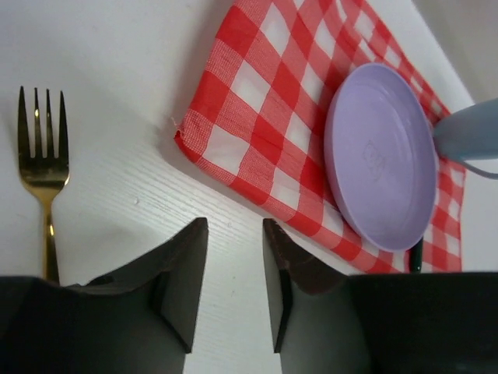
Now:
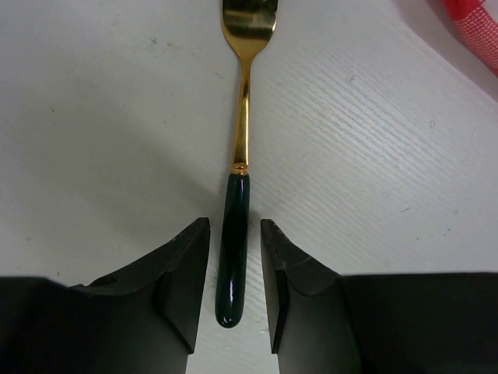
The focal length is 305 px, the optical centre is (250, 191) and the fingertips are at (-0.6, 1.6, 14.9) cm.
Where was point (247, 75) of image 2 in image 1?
[49, 211]
